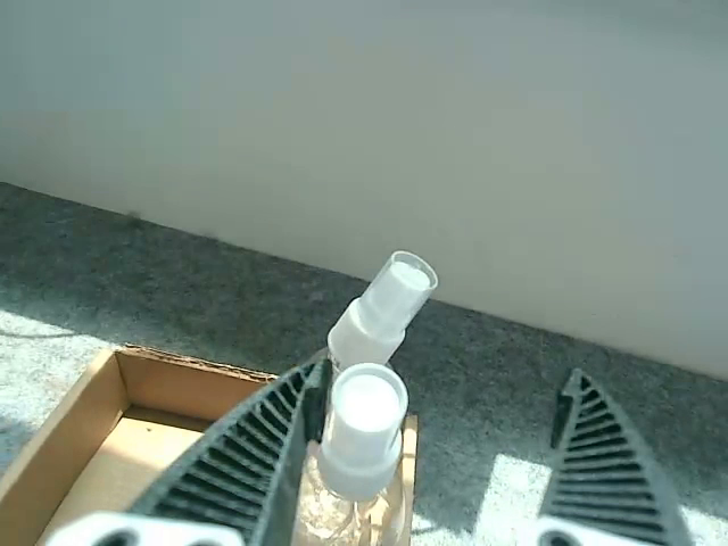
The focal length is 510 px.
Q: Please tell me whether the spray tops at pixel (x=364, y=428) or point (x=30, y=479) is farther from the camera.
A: Point (x=30, y=479) is farther.
